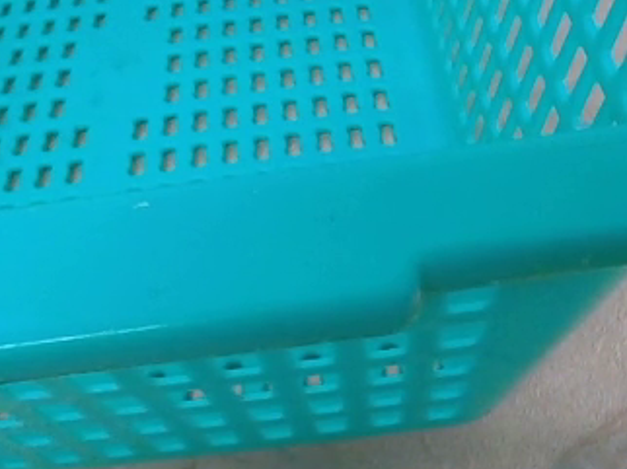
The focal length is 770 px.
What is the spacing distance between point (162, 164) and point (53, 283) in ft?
0.540

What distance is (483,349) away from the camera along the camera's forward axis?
114 millimetres

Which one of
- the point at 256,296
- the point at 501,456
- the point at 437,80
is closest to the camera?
the point at 256,296

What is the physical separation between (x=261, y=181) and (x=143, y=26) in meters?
0.222

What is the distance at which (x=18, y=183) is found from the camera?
226 mm

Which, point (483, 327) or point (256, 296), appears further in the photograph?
point (483, 327)

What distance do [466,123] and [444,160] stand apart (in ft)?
0.503

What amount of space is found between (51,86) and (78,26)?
33mm

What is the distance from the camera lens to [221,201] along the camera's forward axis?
6.4 cm

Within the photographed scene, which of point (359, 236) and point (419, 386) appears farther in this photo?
point (419, 386)

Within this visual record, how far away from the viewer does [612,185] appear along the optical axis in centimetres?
6.2

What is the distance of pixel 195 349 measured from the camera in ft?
0.206

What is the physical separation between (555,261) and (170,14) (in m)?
0.234

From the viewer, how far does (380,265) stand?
0.061 metres

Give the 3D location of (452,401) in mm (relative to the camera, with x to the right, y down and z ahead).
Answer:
(26, 31, 141)

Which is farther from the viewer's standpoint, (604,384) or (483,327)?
(604,384)

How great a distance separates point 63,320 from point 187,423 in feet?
0.246

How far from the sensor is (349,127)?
0.225m

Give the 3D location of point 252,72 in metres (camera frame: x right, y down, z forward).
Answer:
(-0.019, -0.050, 0.246)

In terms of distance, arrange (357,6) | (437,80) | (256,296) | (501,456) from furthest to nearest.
(357,6)
(437,80)
(501,456)
(256,296)

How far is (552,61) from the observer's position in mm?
164

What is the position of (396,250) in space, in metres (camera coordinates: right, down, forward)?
(0.007, 0.001, 0.062)

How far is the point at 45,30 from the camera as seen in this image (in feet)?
0.908
